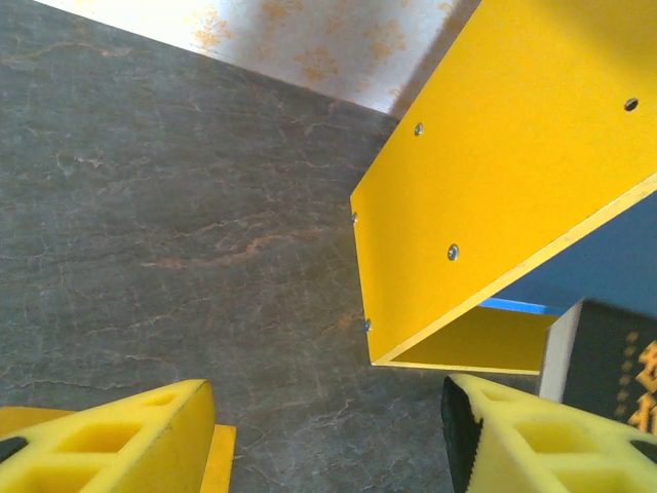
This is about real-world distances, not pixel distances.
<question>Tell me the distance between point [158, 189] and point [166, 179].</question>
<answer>The direct distance between point [158, 189] and point [166, 179] works out to 1.5 centimeters.</answer>
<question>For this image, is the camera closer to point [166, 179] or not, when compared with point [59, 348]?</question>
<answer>No</answer>
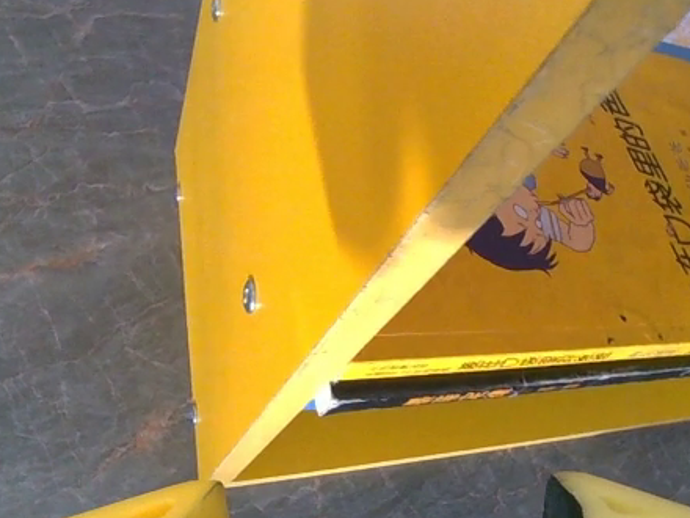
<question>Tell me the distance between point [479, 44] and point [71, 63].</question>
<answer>The direct distance between point [479, 44] and point [71, 63] works out to 36.6 centimeters.</answer>
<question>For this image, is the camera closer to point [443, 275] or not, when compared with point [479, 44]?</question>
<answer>No</answer>
